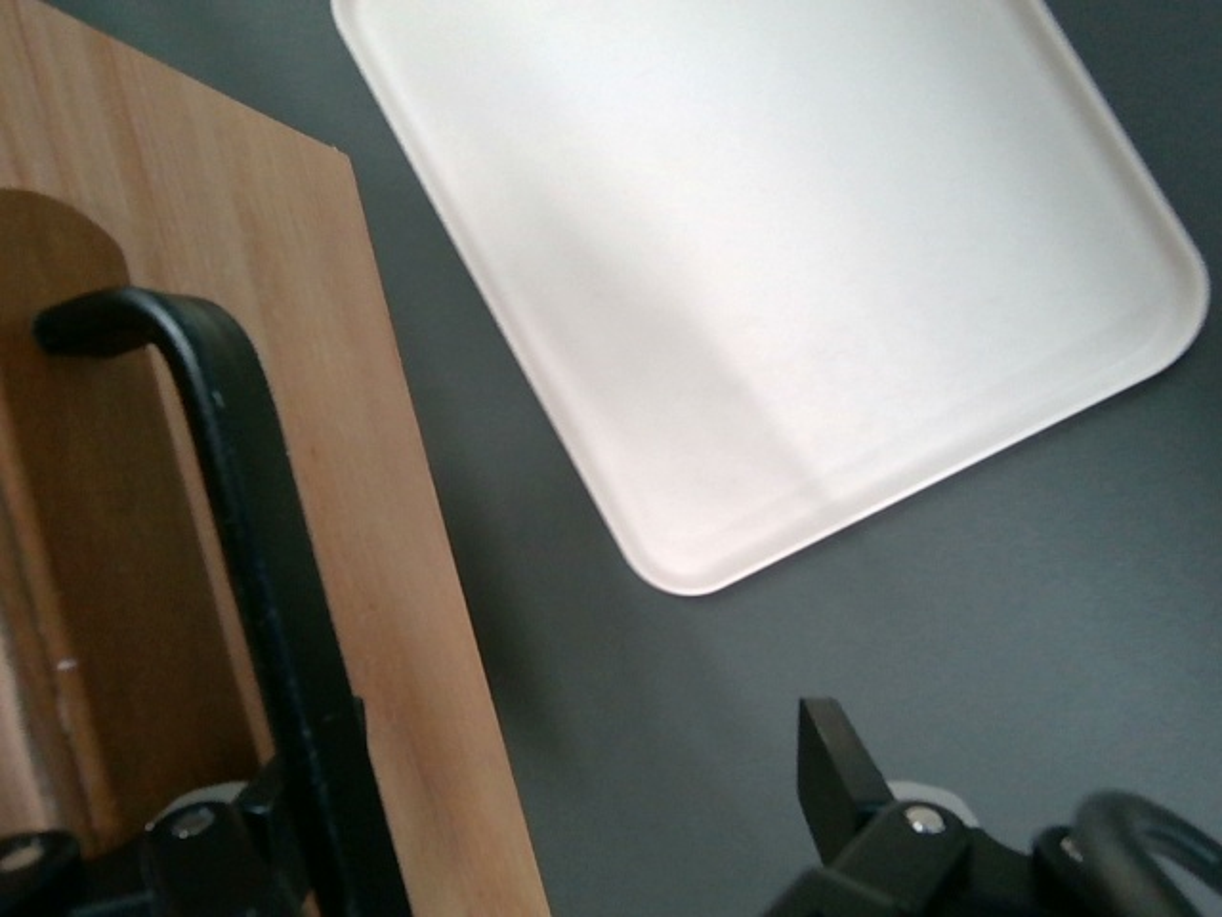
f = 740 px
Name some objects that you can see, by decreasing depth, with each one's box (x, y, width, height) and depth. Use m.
white tray: [334, 0, 873, 594]; 0.339 m
wooden box: [0, 0, 548, 915]; 0.122 m

